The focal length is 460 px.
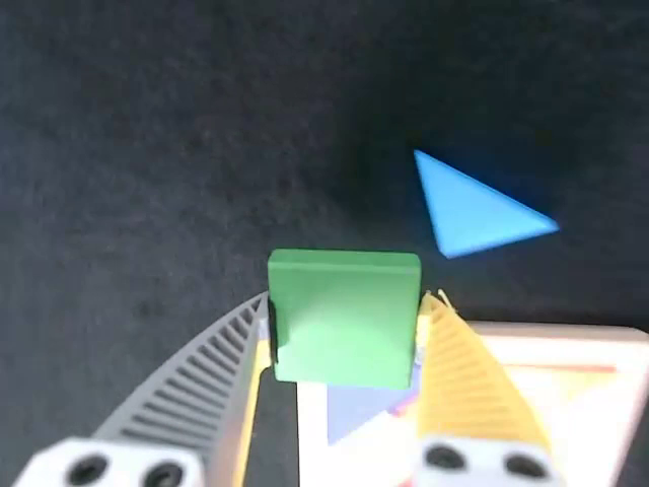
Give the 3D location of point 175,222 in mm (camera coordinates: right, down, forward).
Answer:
(-48, -5, 161)

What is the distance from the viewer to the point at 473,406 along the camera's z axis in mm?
88

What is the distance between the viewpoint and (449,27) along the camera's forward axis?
0.422 ft

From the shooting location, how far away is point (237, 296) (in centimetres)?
17.1

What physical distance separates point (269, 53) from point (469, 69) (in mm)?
58

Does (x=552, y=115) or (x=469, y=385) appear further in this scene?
(x=552, y=115)

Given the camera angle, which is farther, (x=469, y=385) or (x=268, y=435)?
(x=268, y=435)

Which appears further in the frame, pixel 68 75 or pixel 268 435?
pixel 268 435

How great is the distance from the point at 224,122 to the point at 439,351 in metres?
0.093

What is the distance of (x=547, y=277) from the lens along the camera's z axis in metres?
0.156

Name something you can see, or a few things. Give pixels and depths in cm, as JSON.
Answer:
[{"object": "green square", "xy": [345, 320], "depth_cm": 12.0}, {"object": "tray", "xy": [578, 336], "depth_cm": 15.9}]

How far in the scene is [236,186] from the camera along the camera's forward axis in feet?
0.502

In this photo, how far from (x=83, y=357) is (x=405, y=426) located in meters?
0.133

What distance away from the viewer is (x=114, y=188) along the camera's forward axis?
0.158 m

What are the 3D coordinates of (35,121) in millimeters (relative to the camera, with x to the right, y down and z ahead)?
(-90, -38, 150)

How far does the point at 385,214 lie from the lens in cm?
15.2

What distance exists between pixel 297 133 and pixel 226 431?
0.301 ft

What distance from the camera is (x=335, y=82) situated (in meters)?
0.137
